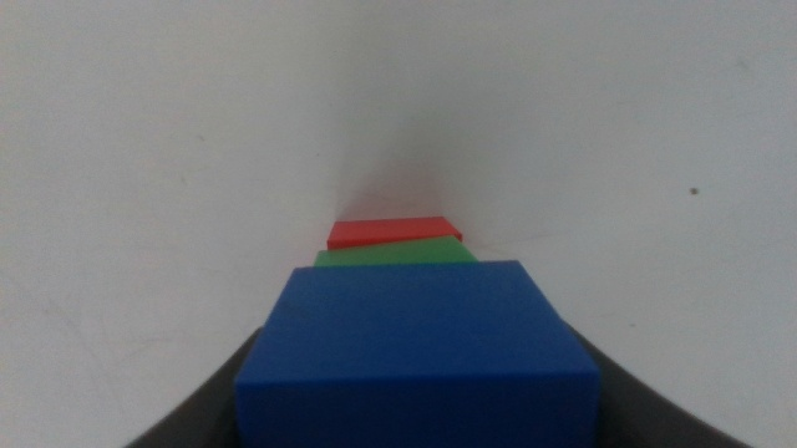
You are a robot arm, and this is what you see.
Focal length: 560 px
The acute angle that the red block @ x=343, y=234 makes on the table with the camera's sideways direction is 3 deg.
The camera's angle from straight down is 8 deg.
